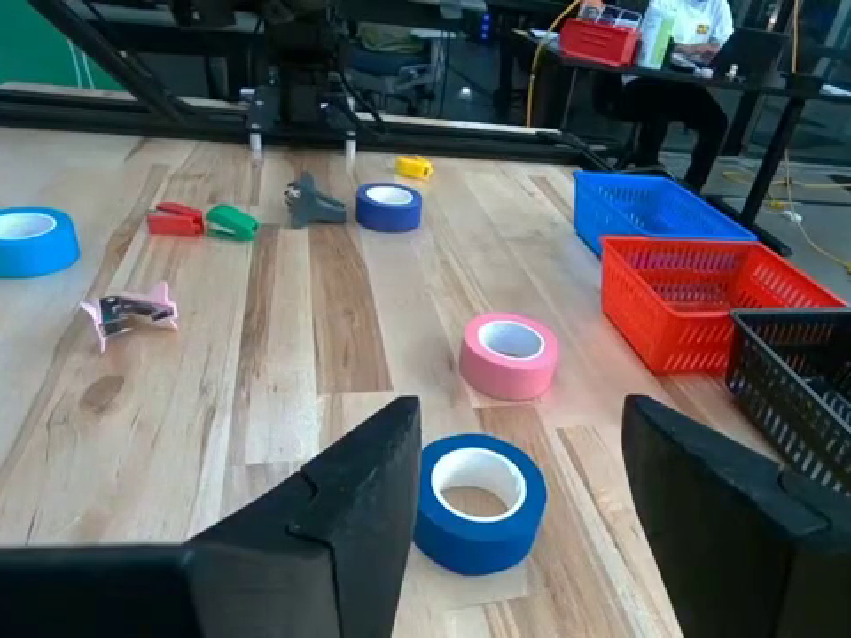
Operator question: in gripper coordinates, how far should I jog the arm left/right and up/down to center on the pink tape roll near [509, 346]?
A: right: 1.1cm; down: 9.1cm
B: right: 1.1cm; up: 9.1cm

A

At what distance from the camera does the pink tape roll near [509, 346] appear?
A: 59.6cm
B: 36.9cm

B

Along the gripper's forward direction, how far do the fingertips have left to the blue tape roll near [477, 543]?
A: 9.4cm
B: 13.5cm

A

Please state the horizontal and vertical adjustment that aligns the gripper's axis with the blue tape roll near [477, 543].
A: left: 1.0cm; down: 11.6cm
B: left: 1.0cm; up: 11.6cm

A

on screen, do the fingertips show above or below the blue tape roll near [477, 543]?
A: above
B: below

A

